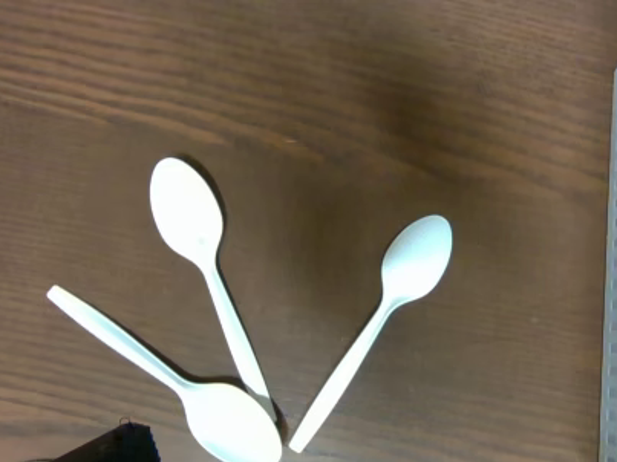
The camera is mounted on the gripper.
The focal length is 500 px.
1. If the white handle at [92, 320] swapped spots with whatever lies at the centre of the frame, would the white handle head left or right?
right
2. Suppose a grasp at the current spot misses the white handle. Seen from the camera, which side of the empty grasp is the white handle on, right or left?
left
